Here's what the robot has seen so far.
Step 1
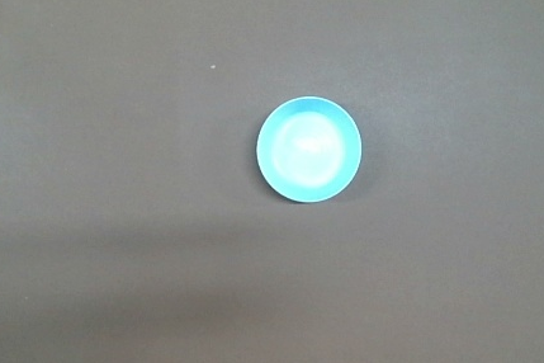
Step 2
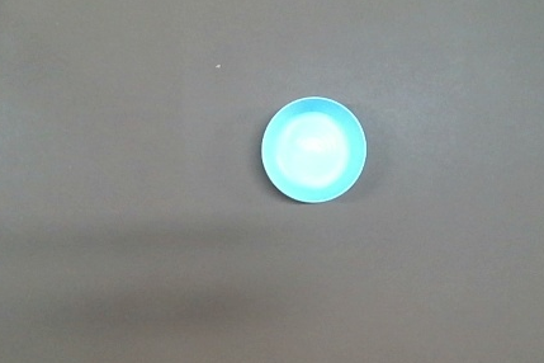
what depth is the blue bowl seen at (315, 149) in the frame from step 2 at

Somewhere near 59.5 centimeters.

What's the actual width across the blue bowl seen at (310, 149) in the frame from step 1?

Probably around 12.5 centimeters.

